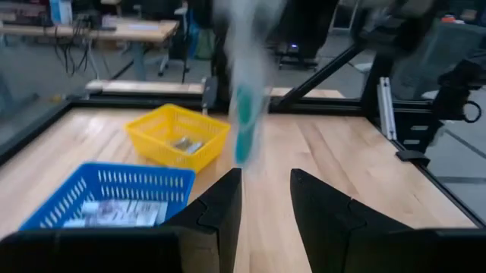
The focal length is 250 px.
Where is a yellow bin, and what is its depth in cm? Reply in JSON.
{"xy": [171, 123], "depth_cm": 49.5}
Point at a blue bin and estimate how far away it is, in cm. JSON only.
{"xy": [102, 181], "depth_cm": 33.3}
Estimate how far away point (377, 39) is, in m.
0.151
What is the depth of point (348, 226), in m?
0.059
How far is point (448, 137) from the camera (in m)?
2.143
